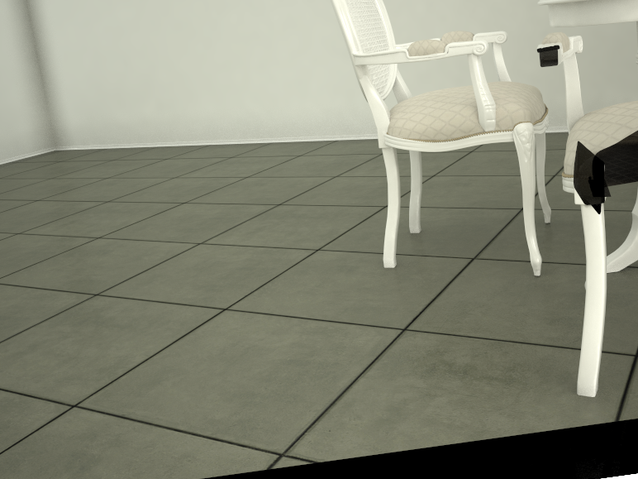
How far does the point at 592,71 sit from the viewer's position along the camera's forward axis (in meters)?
4.34

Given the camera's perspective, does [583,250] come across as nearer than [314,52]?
Yes

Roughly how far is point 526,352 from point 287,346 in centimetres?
63

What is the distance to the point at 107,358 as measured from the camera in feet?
6.86

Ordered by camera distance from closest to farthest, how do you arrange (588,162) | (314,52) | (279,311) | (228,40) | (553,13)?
(588,162)
(553,13)
(279,311)
(314,52)
(228,40)

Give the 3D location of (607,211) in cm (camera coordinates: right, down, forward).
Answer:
(111, -11, 282)

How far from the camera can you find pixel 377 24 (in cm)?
262

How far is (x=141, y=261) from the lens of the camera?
2.96m

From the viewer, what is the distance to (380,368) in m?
1.82

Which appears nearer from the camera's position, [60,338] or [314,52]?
[60,338]

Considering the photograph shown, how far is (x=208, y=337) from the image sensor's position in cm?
215

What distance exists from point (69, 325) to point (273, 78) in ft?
11.4

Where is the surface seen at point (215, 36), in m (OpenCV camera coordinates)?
(-0.82, -1.60, 5.64)

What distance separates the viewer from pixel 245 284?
2.54 metres

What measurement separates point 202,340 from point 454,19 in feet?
10.8

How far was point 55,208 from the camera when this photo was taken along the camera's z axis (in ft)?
13.9

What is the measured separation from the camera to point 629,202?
289cm

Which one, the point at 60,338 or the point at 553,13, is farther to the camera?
the point at 60,338

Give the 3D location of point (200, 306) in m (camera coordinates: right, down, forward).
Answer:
(-0.38, 0.21, 2.39)

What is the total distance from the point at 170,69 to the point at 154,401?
4.60 meters

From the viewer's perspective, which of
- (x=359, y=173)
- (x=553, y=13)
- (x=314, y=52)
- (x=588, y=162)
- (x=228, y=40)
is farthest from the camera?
(x=228, y=40)

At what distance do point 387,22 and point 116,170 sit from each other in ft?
10.3

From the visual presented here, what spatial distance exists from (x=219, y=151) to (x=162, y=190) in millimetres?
1263
